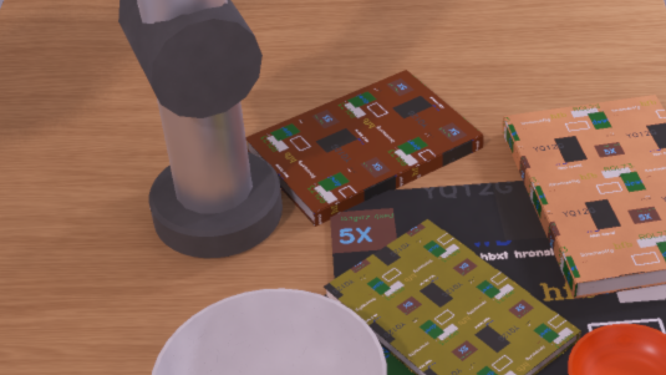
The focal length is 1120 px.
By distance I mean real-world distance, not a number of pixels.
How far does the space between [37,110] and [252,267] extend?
0.342 meters

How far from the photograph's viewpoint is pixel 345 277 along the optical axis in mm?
965

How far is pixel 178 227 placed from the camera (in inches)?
39.20

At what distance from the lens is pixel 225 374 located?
2.930ft

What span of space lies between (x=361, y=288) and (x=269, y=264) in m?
0.096

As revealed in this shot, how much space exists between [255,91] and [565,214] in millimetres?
374

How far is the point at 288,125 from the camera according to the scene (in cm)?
112.2

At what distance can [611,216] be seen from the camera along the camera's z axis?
0.992m

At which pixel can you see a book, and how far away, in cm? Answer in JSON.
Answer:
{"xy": [364, 145], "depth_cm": 109.3}

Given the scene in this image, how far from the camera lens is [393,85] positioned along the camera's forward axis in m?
1.162

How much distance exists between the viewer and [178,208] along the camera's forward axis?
3.322 ft

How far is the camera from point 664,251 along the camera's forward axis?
95.7cm

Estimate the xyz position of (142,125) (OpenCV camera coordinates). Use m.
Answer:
(-0.197, -0.064, 1.163)

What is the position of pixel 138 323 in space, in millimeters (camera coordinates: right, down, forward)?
(-166, 116, 960)
